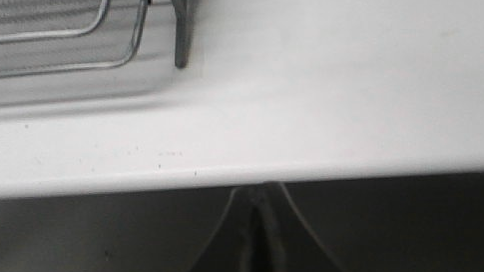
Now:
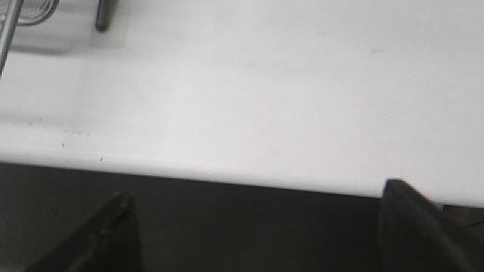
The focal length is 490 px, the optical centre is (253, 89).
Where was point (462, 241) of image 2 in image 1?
on the gripper
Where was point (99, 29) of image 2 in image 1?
[178, 67]
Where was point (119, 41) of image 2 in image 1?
[198, 73]
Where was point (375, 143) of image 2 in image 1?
[465, 116]
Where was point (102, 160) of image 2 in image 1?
[195, 176]
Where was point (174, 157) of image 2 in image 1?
[262, 162]
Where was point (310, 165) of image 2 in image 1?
[401, 148]
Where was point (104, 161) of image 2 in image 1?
[197, 177]
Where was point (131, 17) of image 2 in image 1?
[205, 53]
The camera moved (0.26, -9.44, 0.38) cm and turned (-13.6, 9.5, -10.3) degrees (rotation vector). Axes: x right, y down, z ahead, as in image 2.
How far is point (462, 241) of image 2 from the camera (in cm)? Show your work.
Same point in image 1: it moves with the camera, so can't triangulate
Depth ~ 8.4 cm
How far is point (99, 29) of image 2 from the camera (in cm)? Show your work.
Same point in image 1: (178, 67)
Lens distortion: small
Corrected for the turn = (178, 67) rotated by (13.6, -9.5, 10.3) degrees = (103, -78)
Disparity in y = -78 - 29 = -107 px
Pixels from centre = -78 - 89 = -167 px
Depth = (focal length * move down - pixels from centre * move ahead) / disparity = (490 * (-9.44) - (-167) * 0.38) / (-107) = (-4625.6 - (-63.46)) / (-107) = -4562.14 / (-107) = 42.6 cm
